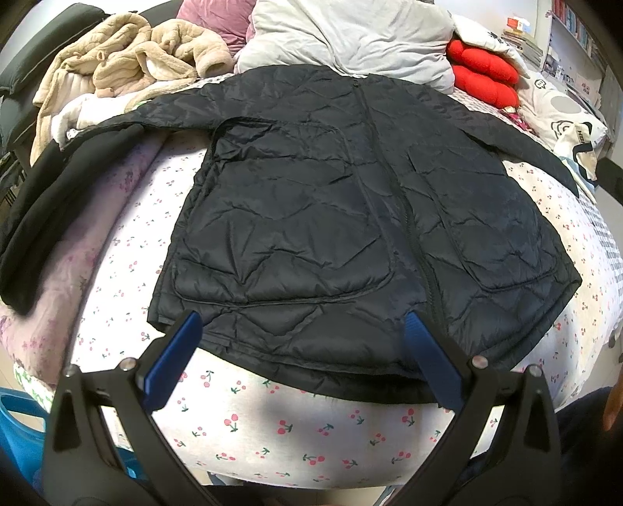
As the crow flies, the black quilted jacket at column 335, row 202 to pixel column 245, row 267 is 11.4 centimeters.
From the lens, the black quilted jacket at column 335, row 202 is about 24.7 centimeters away.
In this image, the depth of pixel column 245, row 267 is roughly 20.1 centimeters.
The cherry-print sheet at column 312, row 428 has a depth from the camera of 15.1 centimeters.
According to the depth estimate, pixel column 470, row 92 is 60.9 centimeters from the camera.
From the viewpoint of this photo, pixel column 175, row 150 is 38.2 centimeters away.
